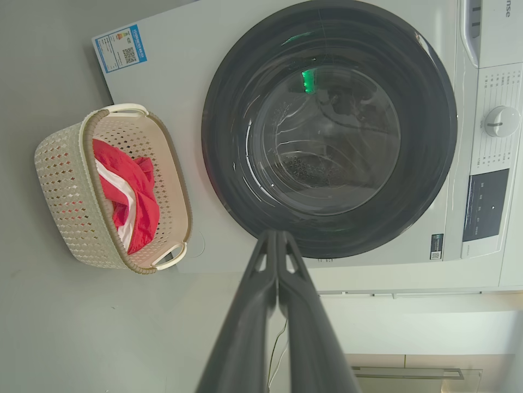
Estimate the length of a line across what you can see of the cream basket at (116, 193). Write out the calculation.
Physical size ≈ 22.6 cm
Edge pixels: (52, 215), (180, 173)
Size in pixels = √((180 - 52)² + (215 - 173)²) = 135 px
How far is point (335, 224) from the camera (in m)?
0.53
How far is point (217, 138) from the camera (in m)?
0.50
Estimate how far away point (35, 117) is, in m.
0.41
